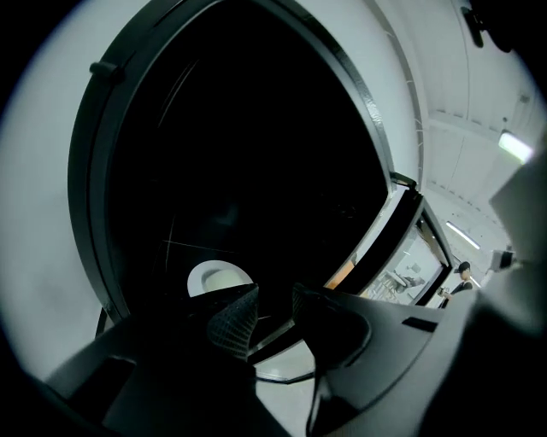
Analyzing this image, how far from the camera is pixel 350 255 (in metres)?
0.226

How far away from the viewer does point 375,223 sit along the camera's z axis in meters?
0.200

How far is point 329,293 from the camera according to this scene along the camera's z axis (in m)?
0.071

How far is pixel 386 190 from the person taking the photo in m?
0.180

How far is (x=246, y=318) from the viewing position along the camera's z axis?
0.267ft

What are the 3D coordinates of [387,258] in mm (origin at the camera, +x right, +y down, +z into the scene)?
(190, 65, 173)

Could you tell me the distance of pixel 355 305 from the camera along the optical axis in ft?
0.166

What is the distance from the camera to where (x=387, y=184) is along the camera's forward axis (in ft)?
0.574

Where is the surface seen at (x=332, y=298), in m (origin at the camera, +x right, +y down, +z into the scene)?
(0.033, 0.045, 0.064)

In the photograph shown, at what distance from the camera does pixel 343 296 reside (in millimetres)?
63

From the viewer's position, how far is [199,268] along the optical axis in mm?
241
